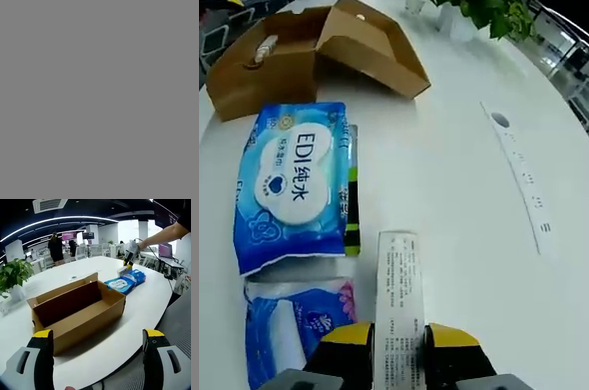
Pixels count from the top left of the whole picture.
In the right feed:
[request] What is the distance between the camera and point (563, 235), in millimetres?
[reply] 265 mm
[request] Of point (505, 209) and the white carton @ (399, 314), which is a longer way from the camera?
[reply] point (505, 209)
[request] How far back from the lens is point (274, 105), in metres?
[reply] 0.197 m
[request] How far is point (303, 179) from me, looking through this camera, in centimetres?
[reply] 17.6 cm
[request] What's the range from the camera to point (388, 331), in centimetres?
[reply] 9.3 cm
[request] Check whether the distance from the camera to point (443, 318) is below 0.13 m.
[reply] no
